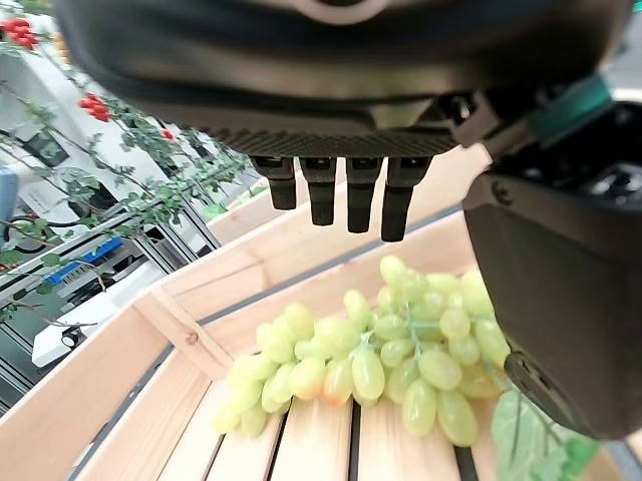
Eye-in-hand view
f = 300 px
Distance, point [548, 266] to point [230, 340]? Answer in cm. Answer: approximately 37.2 centimetres
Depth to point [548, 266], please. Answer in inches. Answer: approximately 2.6 inches
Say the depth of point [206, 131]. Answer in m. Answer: approximately 0.068 metres
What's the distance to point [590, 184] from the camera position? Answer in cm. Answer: approximately 5.7 centimetres
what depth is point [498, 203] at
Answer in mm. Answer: approximately 70 millimetres
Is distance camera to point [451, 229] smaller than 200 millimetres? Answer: nope
